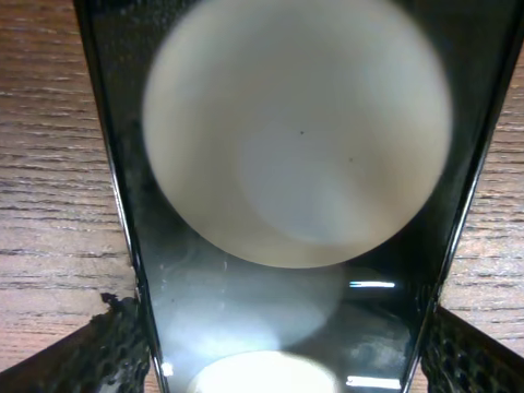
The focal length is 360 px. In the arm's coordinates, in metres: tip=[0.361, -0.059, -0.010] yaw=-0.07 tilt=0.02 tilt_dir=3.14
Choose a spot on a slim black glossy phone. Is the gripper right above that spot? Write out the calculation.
Slim black glossy phone: pixel (292, 163)
Spot straight below the gripper: (288, 322)
Gap right in the picture ~ 0.000 m
Gap up in the picture ~ 0.046 m
Picture right, in the arm's axes = (cos(yaw), sin(yaw)) = (cos(-0.07), sin(-0.07)) = (0.998, -0.070)
Picture up, in the arm's axes = (-sin(yaw), cos(yaw)) = (0.070, 0.998)
Move = gap right * picture right + gap up * picture up = 0.000 * (0.998, -0.070) + 0.046 * (0.070, 0.998) = (0.003, 0.046) m
Goal = tip + move = (0.361, -0.059) + (0.003, 0.046) = (0.364, -0.013) m
Length of the move = sqrt(0.003**2 + 0.046**2) = 0.046 m
Lined up (within 0.02 m)? 0.046 >= 0.02, so no
